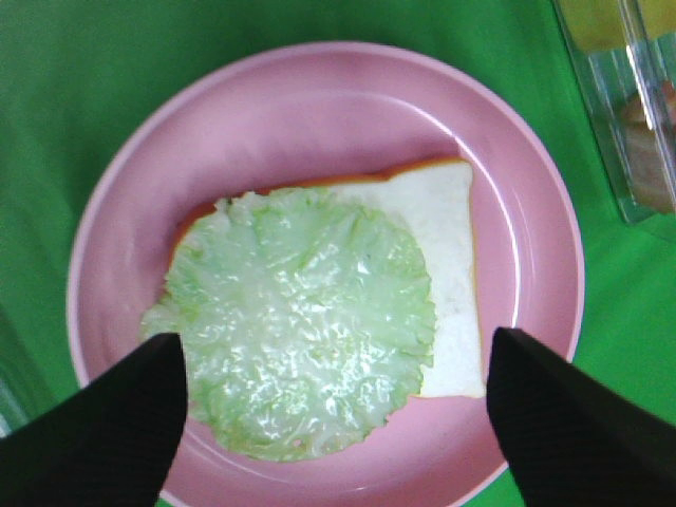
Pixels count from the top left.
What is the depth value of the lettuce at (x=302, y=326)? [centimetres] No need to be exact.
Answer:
21 centimetres.
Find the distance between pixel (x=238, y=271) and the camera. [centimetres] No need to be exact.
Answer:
20 centimetres.
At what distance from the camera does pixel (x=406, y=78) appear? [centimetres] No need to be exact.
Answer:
20 centimetres.
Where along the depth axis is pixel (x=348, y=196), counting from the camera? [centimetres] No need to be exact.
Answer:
21 centimetres.
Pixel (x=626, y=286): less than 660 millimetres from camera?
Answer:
Yes.
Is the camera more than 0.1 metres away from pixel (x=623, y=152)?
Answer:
Yes.
